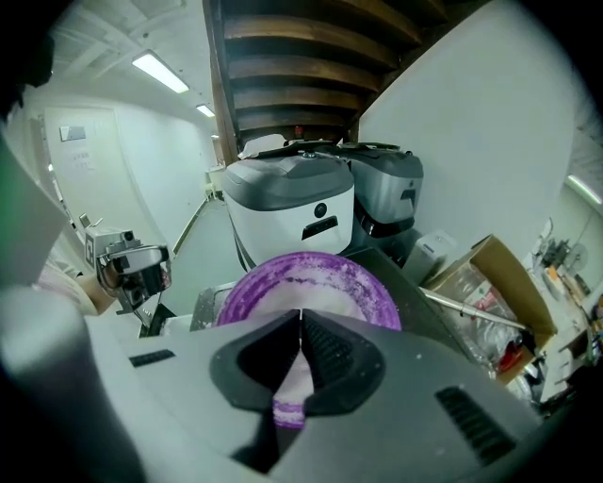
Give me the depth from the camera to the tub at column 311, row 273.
192 millimeters.
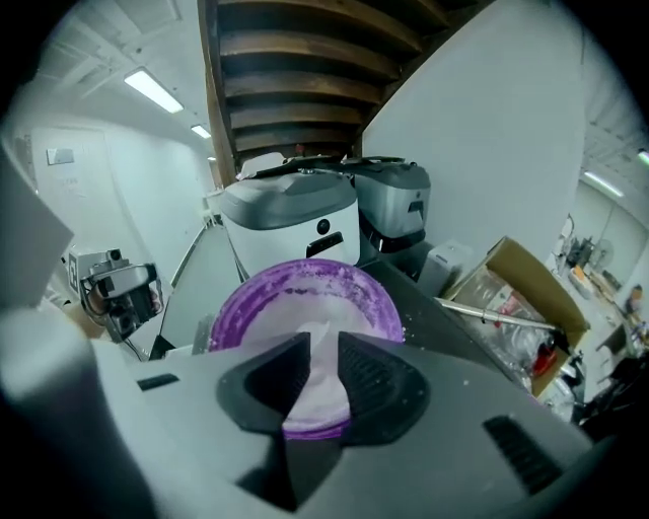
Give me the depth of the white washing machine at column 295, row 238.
451 millimeters.
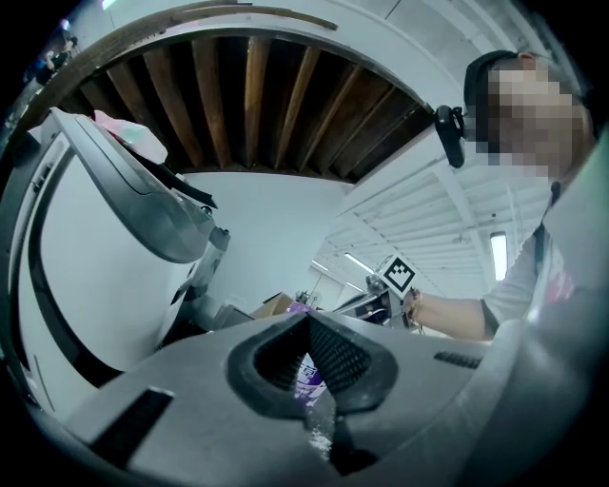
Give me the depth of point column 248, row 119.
787 millimeters.
